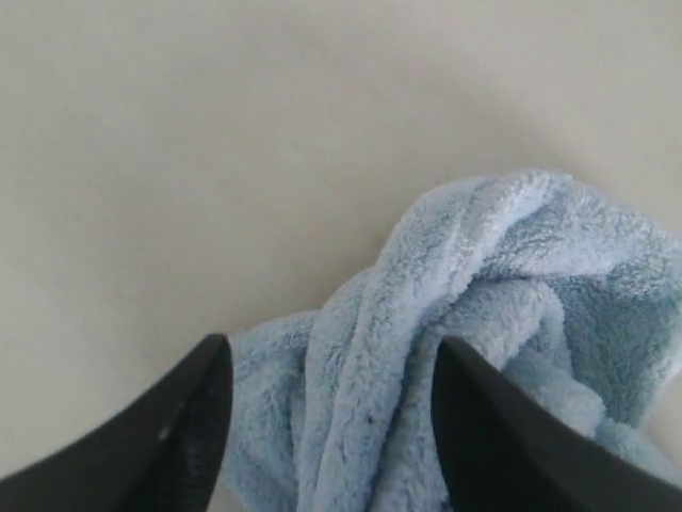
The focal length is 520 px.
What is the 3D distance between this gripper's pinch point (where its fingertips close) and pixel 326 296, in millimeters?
91

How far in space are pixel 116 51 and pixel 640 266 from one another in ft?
0.702

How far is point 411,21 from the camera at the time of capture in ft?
0.743

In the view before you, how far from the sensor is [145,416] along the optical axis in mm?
81

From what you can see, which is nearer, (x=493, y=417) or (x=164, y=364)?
(x=493, y=417)

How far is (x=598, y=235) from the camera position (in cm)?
16.9

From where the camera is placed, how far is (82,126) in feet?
0.703

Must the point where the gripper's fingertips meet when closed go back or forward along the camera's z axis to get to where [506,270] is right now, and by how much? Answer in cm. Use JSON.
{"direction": "forward", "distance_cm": 4.2}

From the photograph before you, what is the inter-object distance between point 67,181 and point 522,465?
200 millimetres

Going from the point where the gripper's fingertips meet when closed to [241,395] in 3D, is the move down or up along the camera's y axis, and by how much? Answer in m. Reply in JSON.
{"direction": "down", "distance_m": 0.025}

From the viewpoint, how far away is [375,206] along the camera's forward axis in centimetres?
21.6

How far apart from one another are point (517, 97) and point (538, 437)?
178mm

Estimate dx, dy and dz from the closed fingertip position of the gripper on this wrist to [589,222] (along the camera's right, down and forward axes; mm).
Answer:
(80, -36, 47)

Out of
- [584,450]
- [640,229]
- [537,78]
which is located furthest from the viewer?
[537,78]

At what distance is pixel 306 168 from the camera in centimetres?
21.7

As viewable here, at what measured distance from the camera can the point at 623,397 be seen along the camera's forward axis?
184mm

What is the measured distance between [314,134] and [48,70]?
0.111 meters

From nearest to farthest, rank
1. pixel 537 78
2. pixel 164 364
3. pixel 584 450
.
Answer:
pixel 584 450
pixel 164 364
pixel 537 78

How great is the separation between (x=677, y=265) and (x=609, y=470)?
127 mm

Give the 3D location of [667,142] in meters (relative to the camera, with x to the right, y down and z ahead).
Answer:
(0.141, -0.039, 0.227)

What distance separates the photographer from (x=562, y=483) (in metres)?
0.066

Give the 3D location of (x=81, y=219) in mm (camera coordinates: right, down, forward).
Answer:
(-102, -6, 210)

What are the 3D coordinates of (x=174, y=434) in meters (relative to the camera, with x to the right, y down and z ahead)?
(-0.024, 0.029, 0.078)

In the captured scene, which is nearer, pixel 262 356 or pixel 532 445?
pixel 532 445

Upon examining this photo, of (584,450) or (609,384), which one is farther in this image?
(609,384)

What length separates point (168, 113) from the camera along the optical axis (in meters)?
0.217
